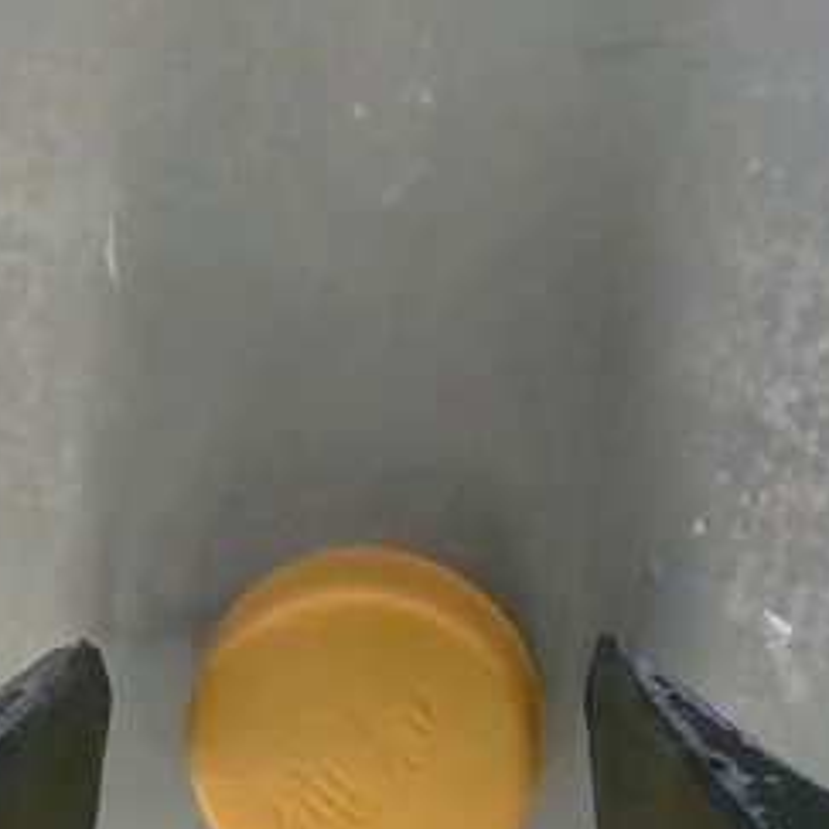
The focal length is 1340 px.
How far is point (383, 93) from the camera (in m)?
0.14
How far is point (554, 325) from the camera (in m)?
0.14
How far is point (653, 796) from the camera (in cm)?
11.7
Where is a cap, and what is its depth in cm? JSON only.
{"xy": [363, 724], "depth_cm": 14.2}
